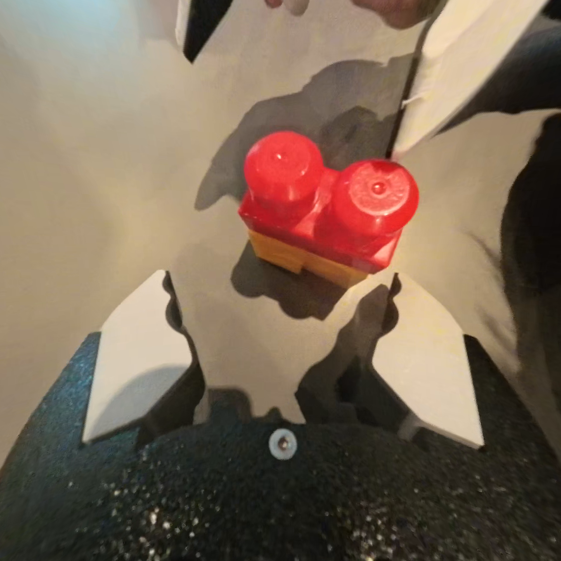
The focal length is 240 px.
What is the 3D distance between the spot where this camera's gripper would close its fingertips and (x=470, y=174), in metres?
0.15

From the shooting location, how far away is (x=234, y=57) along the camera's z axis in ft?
0.63

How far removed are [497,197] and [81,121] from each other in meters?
0.31

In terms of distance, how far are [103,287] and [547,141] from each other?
32.1 centimetres

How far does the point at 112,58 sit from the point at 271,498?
30.4cm

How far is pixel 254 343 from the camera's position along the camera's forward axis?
0.14 meters

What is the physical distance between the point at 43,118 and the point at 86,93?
0.126 ft

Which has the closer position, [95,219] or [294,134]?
[294,134]

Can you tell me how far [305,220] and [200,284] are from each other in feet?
0.30

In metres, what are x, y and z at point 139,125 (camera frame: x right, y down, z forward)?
(-0.108, -0.119, 0.180)

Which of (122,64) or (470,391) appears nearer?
(470,391)

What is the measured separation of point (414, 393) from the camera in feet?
0.21

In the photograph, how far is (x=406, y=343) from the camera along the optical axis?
0.08 meters

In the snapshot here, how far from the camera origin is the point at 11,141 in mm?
180

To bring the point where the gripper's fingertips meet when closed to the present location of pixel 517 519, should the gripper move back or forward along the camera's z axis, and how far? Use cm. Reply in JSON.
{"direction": "back", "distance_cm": 10.1}

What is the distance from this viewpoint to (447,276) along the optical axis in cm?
14.8

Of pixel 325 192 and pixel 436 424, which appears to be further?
pixel 325 192

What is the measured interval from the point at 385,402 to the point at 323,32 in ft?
0.89

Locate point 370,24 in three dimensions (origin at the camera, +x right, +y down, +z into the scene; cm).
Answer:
(7.4, -21.2, 19.6)

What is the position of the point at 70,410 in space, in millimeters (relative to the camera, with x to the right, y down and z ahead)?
(-53, 32, 59)

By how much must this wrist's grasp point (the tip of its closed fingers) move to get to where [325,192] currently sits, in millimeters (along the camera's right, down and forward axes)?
(16, -25, -53)

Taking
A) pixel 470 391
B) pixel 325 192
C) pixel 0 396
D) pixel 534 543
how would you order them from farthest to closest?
pixel 0 396 → pixel 325 192 → pixel 470 391 → pixel 534 543

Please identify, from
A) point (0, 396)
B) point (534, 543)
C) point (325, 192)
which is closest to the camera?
point (534, 543)

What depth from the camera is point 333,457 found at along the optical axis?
0.05m

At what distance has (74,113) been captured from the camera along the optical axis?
0.18 meters

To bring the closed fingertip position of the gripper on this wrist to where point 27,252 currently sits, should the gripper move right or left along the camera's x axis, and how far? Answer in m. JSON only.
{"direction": "left", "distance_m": 0.173}

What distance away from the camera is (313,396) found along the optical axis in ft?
0.44
